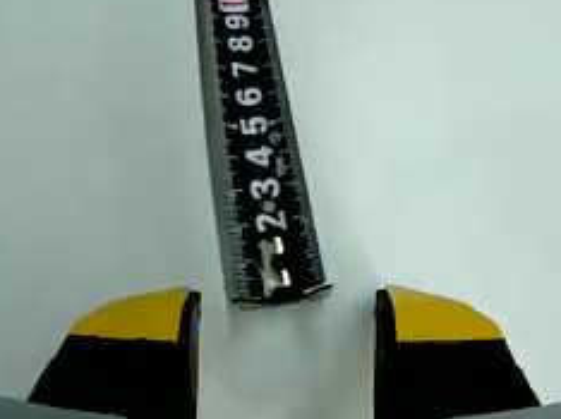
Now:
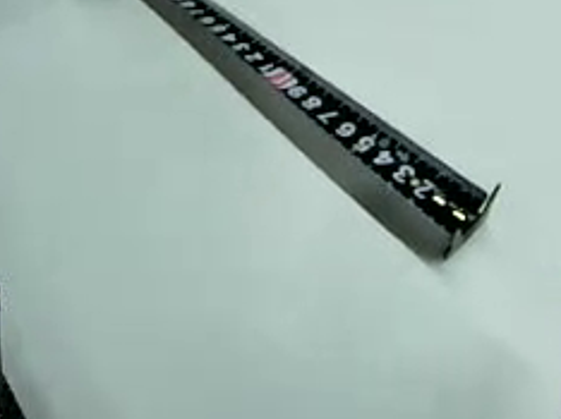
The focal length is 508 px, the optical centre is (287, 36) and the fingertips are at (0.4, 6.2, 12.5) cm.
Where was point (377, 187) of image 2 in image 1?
[226, 186]
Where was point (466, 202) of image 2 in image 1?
[301, 269]
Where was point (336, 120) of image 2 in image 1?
[248, 80]
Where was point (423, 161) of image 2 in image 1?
[293, 188]
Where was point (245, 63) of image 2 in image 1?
out of view
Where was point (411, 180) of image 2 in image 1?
[266, 201]
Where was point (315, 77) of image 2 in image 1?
[266, 14]
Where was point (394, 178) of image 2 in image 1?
[250, 187]
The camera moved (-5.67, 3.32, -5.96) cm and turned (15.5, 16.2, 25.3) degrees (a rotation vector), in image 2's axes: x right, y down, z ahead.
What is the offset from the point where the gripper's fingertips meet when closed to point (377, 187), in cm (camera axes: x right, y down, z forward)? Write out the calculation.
Match in image 1: (226, 186)
Lens distortion: small
Corrected for the turn = (226, 186) rotated by (-15.5, -16.2, -25.3) degrees = (178, 415)
Disparity in y = 415 - 187 = 228 px
Pixels from centre = 415 - 36 = 379 px
Depth = (focal length * move down - pixels from centre * move ahead) / disparity = (508 * 3.32 - 379 * (-5.96)) / 228 = (1686.56 - (-2258.84)) / 228 = 3945.4 / 228 = 17.3 cm
Right of the camera ~ 3.2 cm
Down from the camera ~ 5.4 cm
From the fingertips = (right, down, depth) - fingertips = (3.2, 5.4, 17.3) - (0.4, 6.2, 12.5) = (2.8, -0.8, 4.8) cm
Would closing now pinch that exact spot? no
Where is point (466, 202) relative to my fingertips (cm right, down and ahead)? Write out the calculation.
Match in image 1: (301, 269)
Lens distortion: large, but it has little effect on this depth
Corrected for the turn = (301, 269) rotated by (-15.5, -16.2, -25.3) degrees = (301, 459)
Disparity in y = 459 - 202 = 257 px
Pixels from centre = 459 - 36 = 423 px
Depth = (focal length * move down - pixels from centre * move ahead) / disparity = (508 * 3.32 - 423 * (-5.96)) / 257 = (1686.56 - (-2521.08)) / 257 = 4207.64 / 257 = 16.4 cm
Right of the camera ~ 6.3 cm
Down from the camera ~ 5.8 cm
From the fingertips = (right, down, depth) - fingertips = (6.3, 5.8, 16.4) - (0.4, 6.2, 12.5) = (5.9, -0.4, 3.9) cm
Would closing now pinch that exact spot? no
